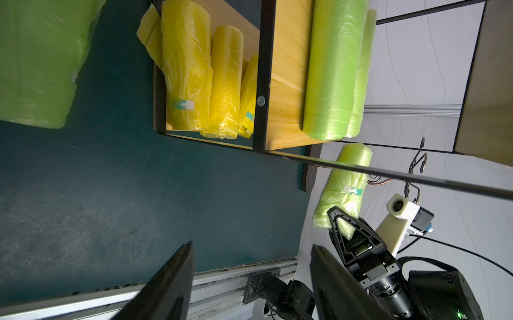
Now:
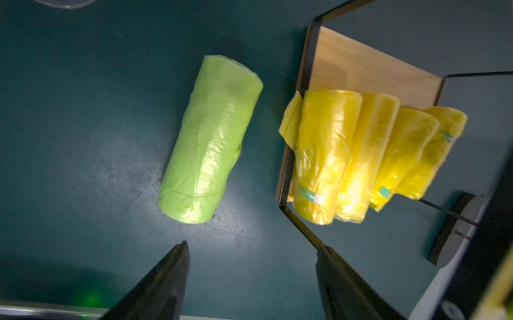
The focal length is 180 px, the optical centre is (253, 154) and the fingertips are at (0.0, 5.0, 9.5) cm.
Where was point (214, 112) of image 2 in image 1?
out of view
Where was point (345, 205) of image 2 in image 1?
[219, 123]
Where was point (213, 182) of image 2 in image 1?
[49, 64]
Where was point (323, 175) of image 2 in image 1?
[188, 79]
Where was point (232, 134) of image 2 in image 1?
[69, 14]
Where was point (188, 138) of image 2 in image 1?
out of view
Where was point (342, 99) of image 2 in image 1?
[190, 4]
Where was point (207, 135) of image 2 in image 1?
out of view
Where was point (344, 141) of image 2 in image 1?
[200, 47]
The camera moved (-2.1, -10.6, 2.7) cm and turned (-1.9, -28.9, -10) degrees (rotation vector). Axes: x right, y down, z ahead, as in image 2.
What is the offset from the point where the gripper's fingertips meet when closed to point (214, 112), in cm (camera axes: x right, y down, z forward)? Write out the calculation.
Match in image 1: out of view, so can't triangulate
Estimated depth ≈ 13.7 cm
Right of the camera ≈ -3.0 cm
Down from the camera ≈ -3.0 cm
Offset = (right, down, depth) - fingertips = (-3.0, -3.0, 13.7) - (0.0, 5.0, 9.5) = (-3.0, -8.0, 4.2) cm
Between the fingers? no
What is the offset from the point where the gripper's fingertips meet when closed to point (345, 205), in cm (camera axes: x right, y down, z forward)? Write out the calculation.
Match in image 1: (219, 123)
Lens distortion: small
Corrected for the turn = (219, 123) rotated by (1.9, 28.9, 10) degrees = (319, 118)
Disparity in y = 118 - 205 = -87 px
Pixels from centre = 118 - 154 = -36 px
Depth = (focal length × move down - pixels from centre × move ahead) / disparity = (180 × (-10.6) - (-36) × 2.7) / (-87) = (-1908 - (-97.2)) / (-87) = -1810.8 / (-87) = 20.8 cm
Right of the camera ≈ 10.6 cm
Down from the camera ≈ 5.6 cm
Offset = (right, down, depth) - fingertips = (10.6, 5.6, 20.8) - (0.0, 5.0, 9.5) = (10.6, 0.6, 11.3) cm
Between the fingers? no
